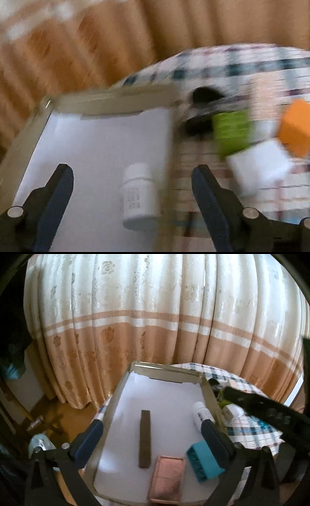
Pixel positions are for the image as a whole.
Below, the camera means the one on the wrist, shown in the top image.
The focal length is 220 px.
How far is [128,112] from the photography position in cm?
29.2

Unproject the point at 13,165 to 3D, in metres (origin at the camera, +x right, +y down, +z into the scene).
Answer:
(-0.175, 0.054, 0.235)

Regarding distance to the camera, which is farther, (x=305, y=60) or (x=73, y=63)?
(x=73, y=63)

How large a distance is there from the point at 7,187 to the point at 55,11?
34.9cm

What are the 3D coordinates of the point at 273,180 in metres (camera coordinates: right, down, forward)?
(0.113, 0.053, 0.185)

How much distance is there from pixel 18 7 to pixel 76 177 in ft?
1.541

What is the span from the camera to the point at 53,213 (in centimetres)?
8.1

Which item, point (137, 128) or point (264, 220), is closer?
point (264, 220)

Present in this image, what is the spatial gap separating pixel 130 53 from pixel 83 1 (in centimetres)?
16.3

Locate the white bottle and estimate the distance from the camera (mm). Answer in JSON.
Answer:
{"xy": [138, 197], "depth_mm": 173}

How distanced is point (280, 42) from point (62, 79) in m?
0.560

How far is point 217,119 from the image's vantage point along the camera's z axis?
210 millimetres

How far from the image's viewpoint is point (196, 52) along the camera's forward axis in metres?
0.354

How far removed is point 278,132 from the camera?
0.198 metres

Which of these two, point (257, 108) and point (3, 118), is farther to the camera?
point (3, 118)

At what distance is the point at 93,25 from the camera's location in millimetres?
441

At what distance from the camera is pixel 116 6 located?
38.4cm

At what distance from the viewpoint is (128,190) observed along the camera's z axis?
0.180m
